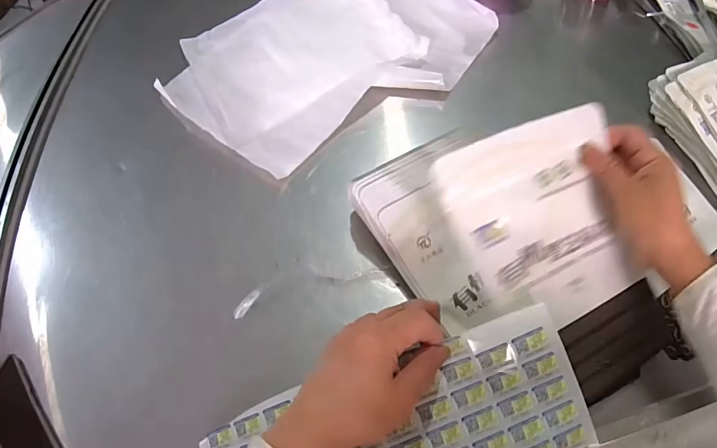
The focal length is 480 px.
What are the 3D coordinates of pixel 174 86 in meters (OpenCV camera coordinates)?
(-0.266, -0.198, 0.614)

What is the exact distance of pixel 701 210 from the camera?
40.6 cm

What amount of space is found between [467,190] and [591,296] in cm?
12.9

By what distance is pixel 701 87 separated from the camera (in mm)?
433

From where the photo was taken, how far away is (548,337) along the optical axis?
307 mm

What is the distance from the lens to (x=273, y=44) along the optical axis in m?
0.62

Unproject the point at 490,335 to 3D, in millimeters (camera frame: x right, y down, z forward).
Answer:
(92, 78, 315)

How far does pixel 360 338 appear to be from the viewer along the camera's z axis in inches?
11.41

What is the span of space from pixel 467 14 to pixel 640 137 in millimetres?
379

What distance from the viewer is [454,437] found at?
30.4 cm

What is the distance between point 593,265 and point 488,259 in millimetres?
87

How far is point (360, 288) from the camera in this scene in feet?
1.35

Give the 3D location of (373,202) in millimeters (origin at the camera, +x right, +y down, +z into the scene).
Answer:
(13, -18, 404)

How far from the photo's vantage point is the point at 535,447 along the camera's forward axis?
0.29 metres

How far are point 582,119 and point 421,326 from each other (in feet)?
0.64

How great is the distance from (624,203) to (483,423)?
19.4cm

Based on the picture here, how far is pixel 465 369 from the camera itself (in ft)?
1.05
